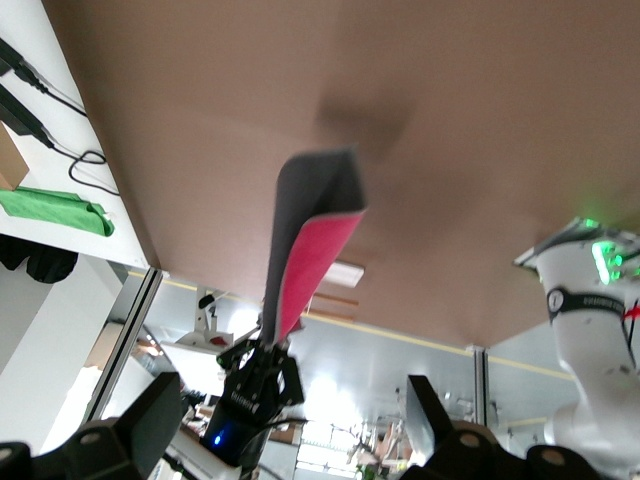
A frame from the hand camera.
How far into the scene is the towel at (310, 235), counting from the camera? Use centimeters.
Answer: Approx. 46.4 cm.
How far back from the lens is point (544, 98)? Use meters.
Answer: Approx. 0.521 m.
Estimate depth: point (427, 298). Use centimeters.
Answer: Approx. 109.4 cm.
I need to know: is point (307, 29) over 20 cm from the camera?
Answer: Yes.
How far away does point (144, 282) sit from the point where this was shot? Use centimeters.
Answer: Approx. 123.6 cm.
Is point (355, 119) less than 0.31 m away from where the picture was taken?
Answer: No.
